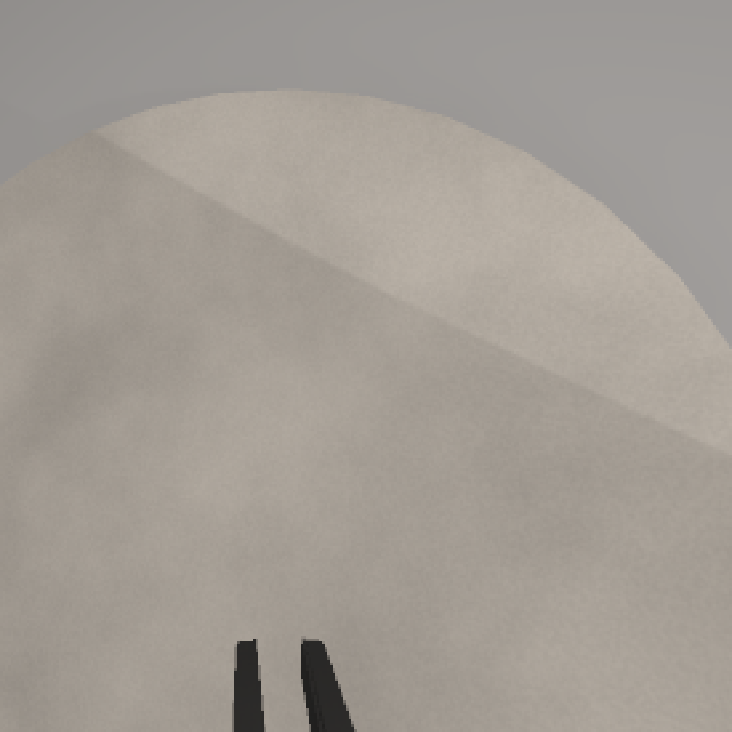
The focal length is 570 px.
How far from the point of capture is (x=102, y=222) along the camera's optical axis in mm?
135

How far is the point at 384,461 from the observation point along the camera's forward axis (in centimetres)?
12.3

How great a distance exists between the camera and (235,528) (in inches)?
4.74

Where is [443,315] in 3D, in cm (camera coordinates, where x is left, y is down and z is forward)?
(-1.3, -1.0, 12.6)

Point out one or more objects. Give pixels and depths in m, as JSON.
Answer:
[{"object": "plate", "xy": [278, 477], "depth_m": 0.123}]

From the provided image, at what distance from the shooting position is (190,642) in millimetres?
114

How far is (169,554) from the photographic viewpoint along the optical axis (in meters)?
0.119

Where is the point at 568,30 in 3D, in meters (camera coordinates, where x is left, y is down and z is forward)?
(-0.044, -0.079, 0.154)

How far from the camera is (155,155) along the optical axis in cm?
13.6

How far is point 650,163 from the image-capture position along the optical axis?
0.143 metres

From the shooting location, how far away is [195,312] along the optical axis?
0.443 ft
